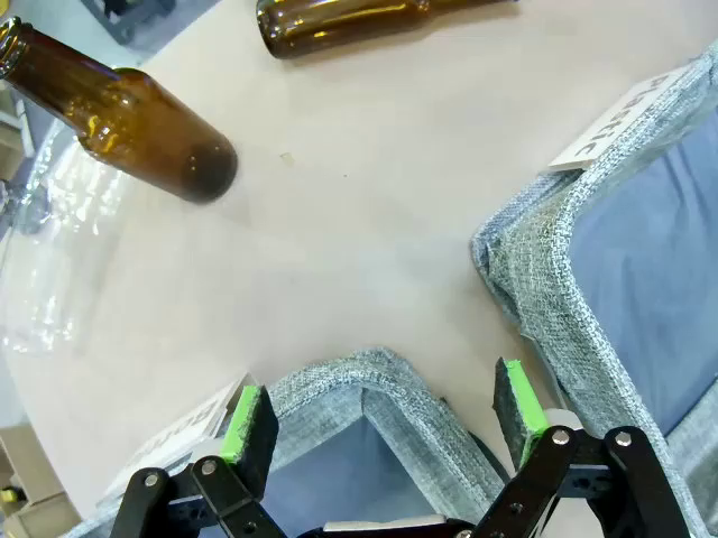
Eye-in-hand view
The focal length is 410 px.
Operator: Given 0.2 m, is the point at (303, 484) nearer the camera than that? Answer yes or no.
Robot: no
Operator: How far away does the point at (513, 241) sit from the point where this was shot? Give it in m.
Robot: ~0.184 m
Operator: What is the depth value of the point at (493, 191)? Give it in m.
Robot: ~0.244 m
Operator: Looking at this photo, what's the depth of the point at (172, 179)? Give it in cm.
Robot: ~22.9 cm
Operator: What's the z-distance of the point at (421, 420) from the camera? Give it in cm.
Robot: ~16.6 cm
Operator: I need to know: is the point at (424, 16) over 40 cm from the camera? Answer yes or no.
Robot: no
